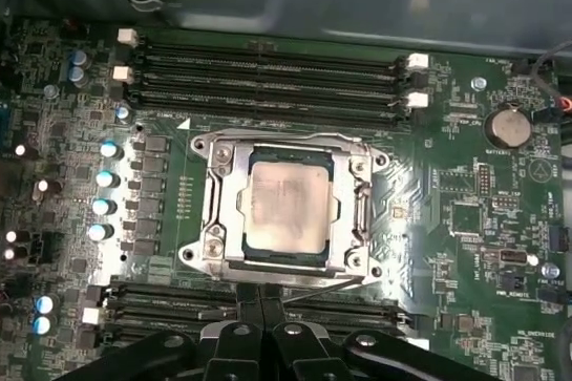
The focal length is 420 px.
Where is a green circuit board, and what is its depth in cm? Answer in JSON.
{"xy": [488, 233], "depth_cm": 21.0}
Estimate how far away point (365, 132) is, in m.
0.218
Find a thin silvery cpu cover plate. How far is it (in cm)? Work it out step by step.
Location: (224, 214)
Endpoints: (204, 202), (372, 213)
Span in pixels = sqrt((372 - 204)^2 + (213 - 202)^2) = 168 px
Physical span: about 8.3 cm
Distance from the camera = focal length * physical span / span in pixels = 420 * 8.3 / 168 = 20.8 cm
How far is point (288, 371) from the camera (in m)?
0.095
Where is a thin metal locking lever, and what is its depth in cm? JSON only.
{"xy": [337, 287], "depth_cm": 20.4}
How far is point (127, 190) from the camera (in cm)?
21.2
